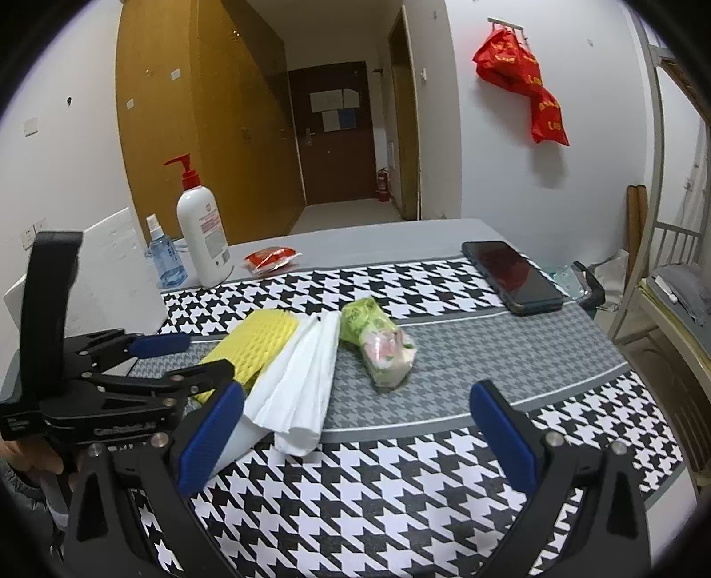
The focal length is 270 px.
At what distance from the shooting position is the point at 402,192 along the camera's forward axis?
2.619 m

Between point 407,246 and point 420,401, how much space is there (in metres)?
0.271

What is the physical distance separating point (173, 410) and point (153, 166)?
1.658 metres

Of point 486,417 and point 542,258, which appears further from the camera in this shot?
point 542,258

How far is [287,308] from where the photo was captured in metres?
0.299

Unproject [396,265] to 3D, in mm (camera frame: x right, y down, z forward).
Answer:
(53, -49, 357)

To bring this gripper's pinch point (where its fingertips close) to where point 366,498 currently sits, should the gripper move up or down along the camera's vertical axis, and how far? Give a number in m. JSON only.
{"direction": "down", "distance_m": 0.078}

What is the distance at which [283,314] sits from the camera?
0.250 m

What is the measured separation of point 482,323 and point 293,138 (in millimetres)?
3742

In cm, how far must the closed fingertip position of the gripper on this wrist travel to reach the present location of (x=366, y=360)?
7.1

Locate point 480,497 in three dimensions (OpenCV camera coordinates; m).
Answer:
(0.073, 0.114, 0.117)

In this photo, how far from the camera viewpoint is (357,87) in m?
2.780

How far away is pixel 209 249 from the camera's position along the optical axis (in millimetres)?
341

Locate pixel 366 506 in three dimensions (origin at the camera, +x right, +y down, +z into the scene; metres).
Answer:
(0.006, 0.117, 0.125)

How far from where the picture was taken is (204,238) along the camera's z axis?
328 millimetres

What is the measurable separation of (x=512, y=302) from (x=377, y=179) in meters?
3.708

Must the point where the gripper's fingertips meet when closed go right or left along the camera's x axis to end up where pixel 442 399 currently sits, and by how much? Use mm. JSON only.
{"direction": "right", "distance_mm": 61}

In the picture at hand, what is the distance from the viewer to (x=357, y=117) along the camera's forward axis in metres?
3.030

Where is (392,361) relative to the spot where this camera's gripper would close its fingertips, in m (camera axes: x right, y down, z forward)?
(0.025, 0.005, 0.059)

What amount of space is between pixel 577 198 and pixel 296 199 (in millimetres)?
3012

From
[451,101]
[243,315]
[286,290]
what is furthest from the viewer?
[451,101]

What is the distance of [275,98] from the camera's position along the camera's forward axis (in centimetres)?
226.5

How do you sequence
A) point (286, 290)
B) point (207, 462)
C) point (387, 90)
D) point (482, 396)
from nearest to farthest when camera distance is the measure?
point (207, 462), point (482, 396), point (286, 290), point (387, 90)

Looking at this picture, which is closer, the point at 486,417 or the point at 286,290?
the point at 486,417

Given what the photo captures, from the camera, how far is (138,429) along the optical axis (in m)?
0.090

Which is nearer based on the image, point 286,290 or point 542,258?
point 286,290

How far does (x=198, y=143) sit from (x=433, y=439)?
1.542 m
